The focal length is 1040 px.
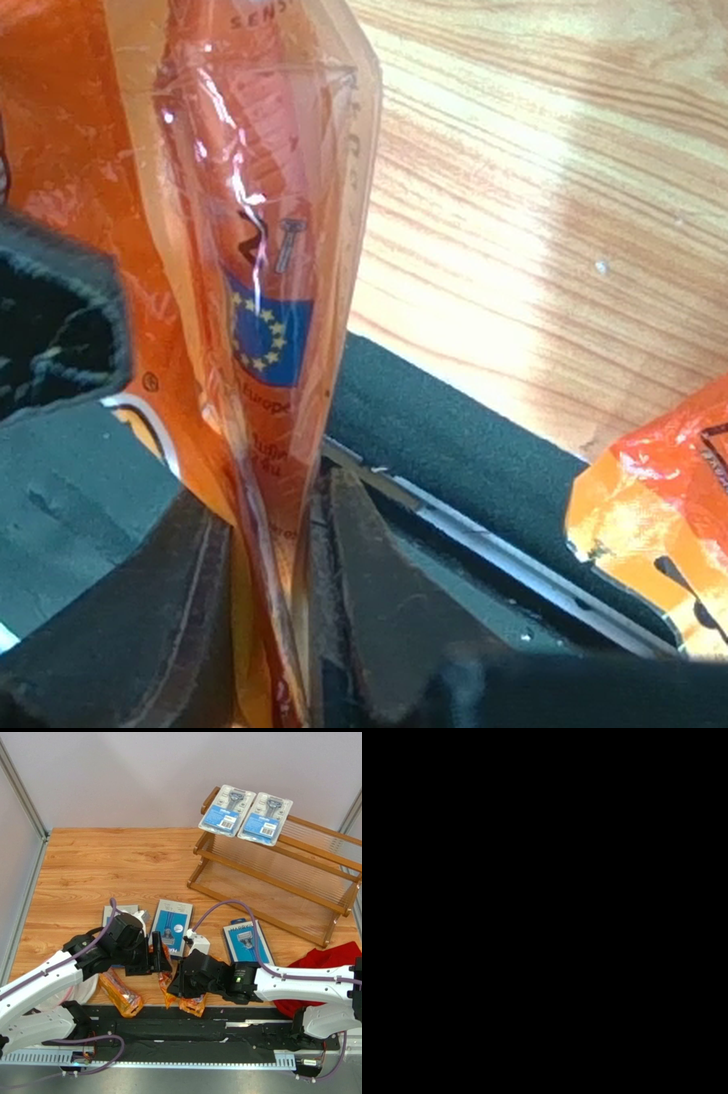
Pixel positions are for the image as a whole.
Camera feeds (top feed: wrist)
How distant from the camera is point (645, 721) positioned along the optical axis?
35 millimetres

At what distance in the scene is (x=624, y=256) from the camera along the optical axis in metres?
0.203

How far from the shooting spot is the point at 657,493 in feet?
0.646

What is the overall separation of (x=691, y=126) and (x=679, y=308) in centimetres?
3.3

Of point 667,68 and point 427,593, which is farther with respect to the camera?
point 667,68

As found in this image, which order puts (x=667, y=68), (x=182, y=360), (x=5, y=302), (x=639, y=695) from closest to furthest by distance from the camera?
(x=639, y=695) < (x=5, y=302) < (x=182, y=360) < (x=667, y=68)

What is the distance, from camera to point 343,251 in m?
0.123

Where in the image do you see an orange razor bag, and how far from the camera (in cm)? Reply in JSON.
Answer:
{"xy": [217, 167], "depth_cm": 10.9}

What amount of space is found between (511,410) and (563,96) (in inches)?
2.55

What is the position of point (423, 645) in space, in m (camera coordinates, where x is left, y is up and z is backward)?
(-0.005, -0.023, -0.086)

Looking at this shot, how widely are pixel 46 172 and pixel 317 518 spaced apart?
0.049m

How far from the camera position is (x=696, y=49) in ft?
0.614

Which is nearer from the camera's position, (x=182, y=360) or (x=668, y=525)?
(x=182, y=360)

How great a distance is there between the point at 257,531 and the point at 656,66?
0.123 meters

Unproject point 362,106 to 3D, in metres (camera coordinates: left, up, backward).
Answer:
(0.001, 0.032, -0.131)

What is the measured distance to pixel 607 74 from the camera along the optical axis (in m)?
0.196

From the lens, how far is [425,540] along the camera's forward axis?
0.805ft

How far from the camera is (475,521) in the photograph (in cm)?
24.9
